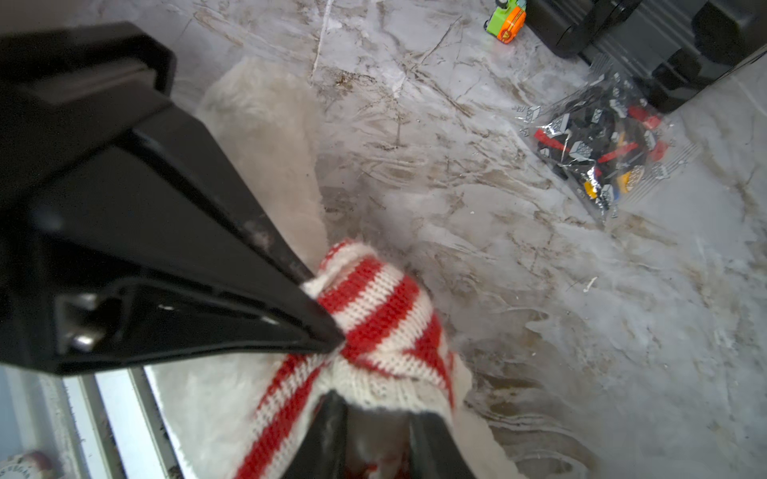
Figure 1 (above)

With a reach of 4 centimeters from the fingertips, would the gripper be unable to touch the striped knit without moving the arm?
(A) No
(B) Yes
(A)
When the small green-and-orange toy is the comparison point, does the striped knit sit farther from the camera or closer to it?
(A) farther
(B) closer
(B)
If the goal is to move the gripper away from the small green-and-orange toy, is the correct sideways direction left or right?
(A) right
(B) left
(B)
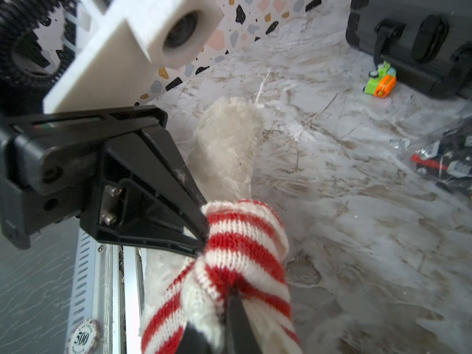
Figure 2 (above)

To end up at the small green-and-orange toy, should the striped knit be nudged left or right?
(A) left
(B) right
(B)
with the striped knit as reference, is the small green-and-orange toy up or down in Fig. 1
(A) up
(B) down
(A)
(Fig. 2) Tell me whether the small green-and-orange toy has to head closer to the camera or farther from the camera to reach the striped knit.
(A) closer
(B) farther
(A)
